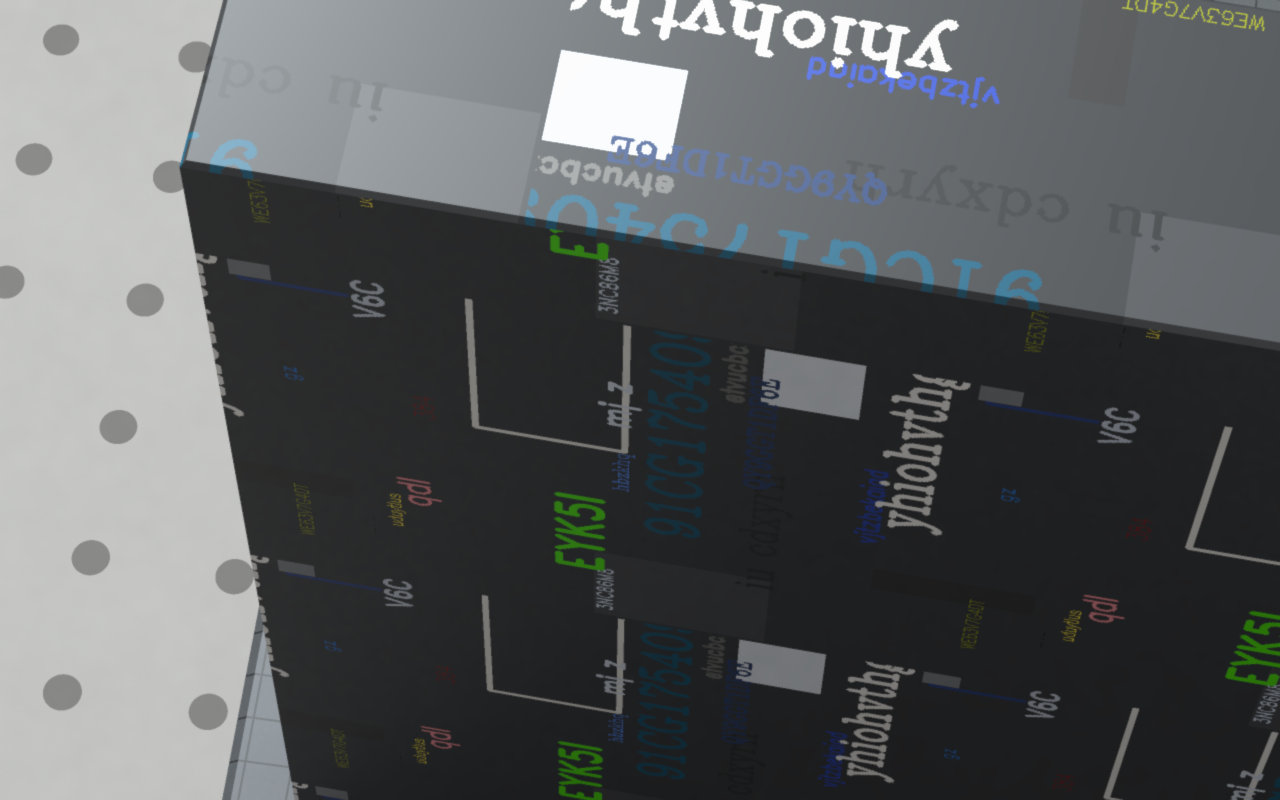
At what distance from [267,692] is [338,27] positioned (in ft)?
0.934

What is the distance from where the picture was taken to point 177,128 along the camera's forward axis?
1767 mm

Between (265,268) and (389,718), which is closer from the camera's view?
(265,268)

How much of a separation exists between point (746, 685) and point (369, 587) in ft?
0.210

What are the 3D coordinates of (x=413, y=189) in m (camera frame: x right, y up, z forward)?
(-0.030, 0.028, 0.552)

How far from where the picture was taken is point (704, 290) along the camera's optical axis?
55.9cm

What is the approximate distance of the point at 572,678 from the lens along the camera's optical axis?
0.695 m

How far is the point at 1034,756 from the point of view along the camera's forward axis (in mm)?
689

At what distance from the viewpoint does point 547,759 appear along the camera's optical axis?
28.82 inches

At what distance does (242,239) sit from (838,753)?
0.179m

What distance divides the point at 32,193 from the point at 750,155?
48.37 inches

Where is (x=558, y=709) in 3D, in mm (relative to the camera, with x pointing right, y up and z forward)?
(-14, -53, 709)

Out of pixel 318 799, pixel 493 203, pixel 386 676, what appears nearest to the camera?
pixel 493 203

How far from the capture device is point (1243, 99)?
0.560 m

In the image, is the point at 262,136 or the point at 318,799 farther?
the point at 318,799

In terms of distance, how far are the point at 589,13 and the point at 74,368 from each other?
1.176 m

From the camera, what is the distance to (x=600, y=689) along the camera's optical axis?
69.7 centimetres

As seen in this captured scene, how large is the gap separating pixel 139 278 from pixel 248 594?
0.151 meters

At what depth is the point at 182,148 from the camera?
1.763m

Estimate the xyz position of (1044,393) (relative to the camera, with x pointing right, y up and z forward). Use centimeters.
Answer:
(5.5, 0.1, 56.8)

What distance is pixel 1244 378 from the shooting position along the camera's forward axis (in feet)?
1.816

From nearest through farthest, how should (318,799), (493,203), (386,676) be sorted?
(493,203), (386,676), (318,799)
